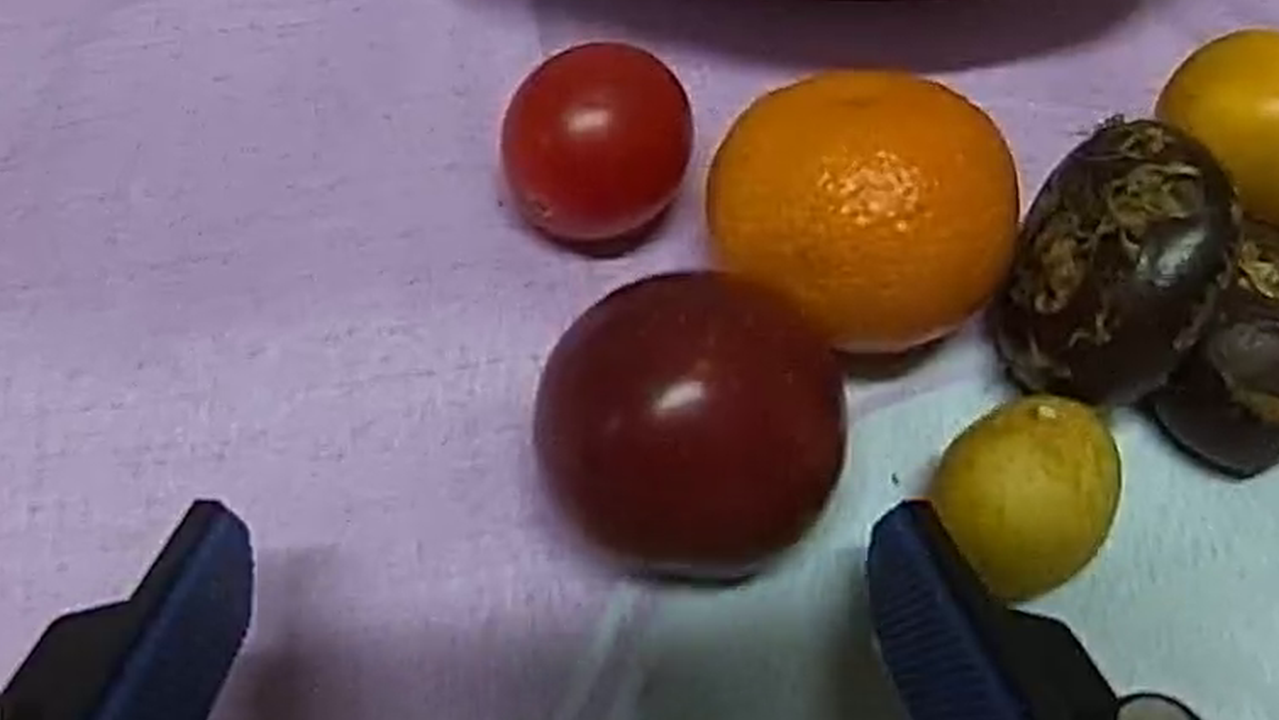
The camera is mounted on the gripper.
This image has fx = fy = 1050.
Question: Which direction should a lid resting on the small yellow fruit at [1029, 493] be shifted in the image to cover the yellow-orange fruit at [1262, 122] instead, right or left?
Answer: right

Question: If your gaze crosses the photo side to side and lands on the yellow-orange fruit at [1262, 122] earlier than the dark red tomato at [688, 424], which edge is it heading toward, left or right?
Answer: left

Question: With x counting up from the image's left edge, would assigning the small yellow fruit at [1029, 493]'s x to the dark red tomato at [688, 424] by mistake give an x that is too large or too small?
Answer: too large

